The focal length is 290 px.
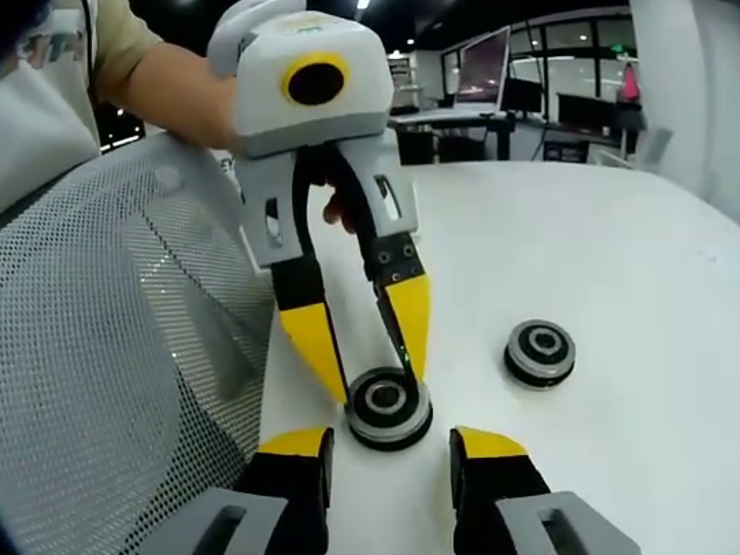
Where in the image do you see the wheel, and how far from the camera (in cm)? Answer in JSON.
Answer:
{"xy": [387, 409], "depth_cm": 12.3}

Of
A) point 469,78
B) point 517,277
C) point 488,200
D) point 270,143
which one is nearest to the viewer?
point 270,143

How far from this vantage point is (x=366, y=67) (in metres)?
0.100

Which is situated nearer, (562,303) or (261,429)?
(261,429)

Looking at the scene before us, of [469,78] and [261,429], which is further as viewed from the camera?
[469,78]

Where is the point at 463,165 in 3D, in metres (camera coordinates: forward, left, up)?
(0.550, -0.192, 0.236)

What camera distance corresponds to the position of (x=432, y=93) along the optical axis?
12.365 ft

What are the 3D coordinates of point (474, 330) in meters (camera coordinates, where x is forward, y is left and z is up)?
(0.180, -0.069, -0.035)

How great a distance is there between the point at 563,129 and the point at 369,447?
2.147m

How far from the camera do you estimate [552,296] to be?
19.5 centimetres

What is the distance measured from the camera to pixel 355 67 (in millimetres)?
99

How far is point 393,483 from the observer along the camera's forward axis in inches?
4.23

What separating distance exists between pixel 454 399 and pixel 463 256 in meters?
0.149

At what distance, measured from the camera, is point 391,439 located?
116 millimetres

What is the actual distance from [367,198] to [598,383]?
170 mm

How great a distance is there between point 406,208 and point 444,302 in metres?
0.097

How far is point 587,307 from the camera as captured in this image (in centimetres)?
17.9

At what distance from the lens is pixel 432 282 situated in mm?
229
